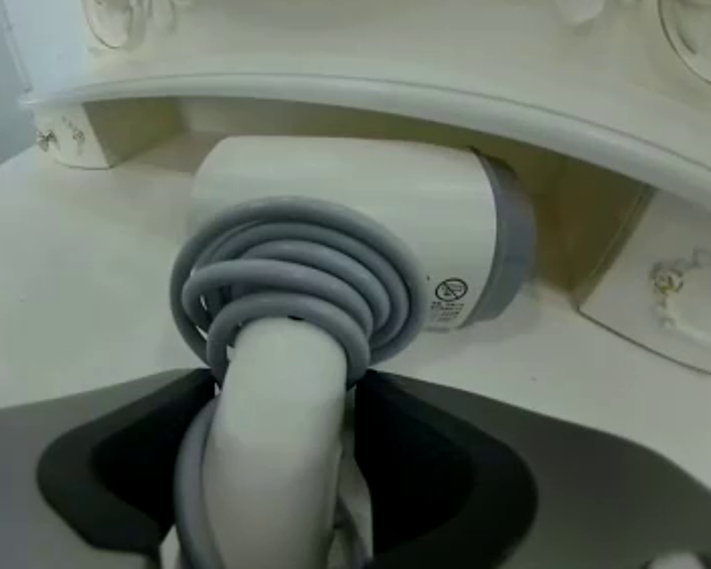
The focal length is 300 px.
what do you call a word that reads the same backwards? A palindrome
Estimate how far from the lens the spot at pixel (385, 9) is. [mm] about 151 mm
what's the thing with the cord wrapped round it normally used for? Drying hair
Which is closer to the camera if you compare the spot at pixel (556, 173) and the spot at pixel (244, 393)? the spot at pixel (244, 393)
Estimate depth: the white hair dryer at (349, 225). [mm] about 81 mm
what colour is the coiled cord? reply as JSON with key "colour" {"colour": "grey"}
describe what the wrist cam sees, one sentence A gripper's dark jaws are around the handle of a white hair dryer with its cord coiled around it, lying on a pale surface in front of ornate cream furniture.
